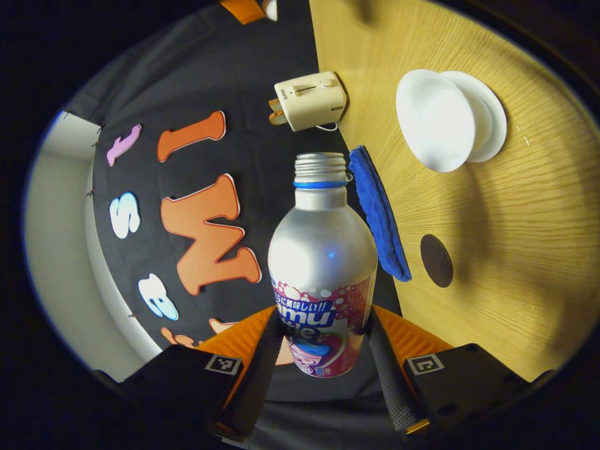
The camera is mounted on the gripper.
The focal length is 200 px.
The spot at <229, 243> lies at roughly 0.595 meters from the camera.
Measured from the camera, the spot at <242, 295> sits behind the spot at <296, 125> by 0.125 meters.
By my estimate, the spot at <336, 82> is 0.347 meters from the camera.
The estimated depth of the spot at <280, 320> from the camera is 0.123 meters.
